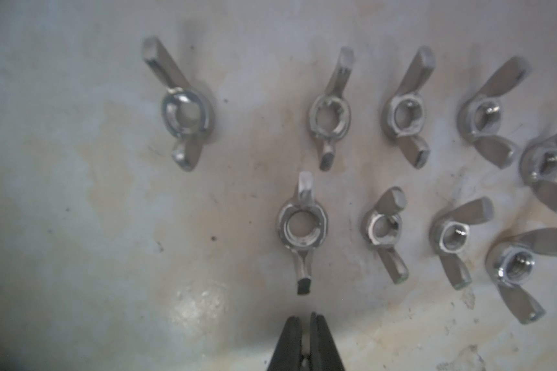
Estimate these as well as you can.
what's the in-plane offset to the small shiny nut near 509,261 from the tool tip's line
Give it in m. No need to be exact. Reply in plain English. Shift 0.09 meters right and 0.02 meters up.
